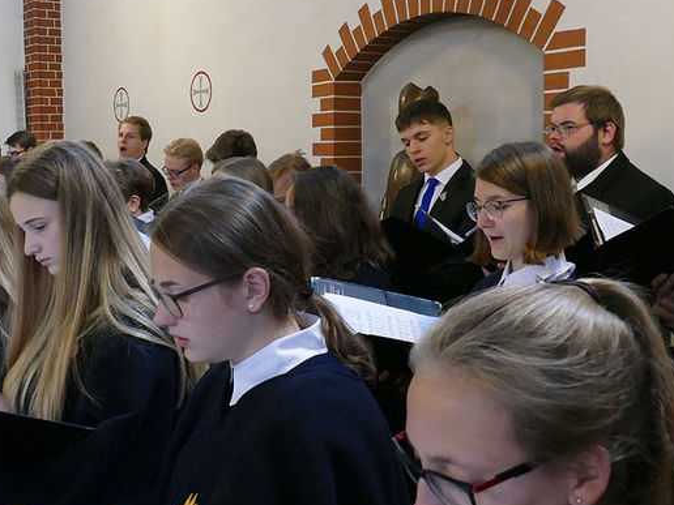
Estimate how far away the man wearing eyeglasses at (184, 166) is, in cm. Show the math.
Edge pixels: (179, 138), (179, 191)
Real size ~ 32.0 cm
Size in the image = 191 - 138 = 53 px
Focal length ~ 950 px
Distance from the camera = focal length * real size / size in the image = 950 * 32.0 / 53 = 573.6 cm
